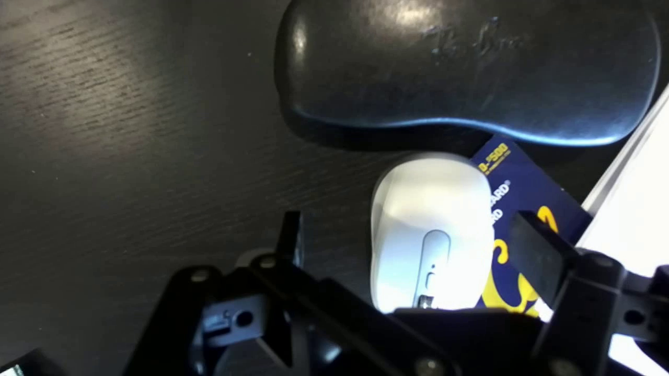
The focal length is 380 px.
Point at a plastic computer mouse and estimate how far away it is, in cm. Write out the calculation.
Position in the image: (433, 233)
Edge pixels: (371, 233), (493, 233)
Size in the image = 493 − 371 = 122 px
Actual size ≈ 6.0 cm
Distance from the camera = focal length × actual size / size in the image = 380 × 6.0 / 122 = 18.7 cm
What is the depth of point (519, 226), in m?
0.15
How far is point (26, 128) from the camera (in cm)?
22.0
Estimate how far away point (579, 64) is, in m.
0.16
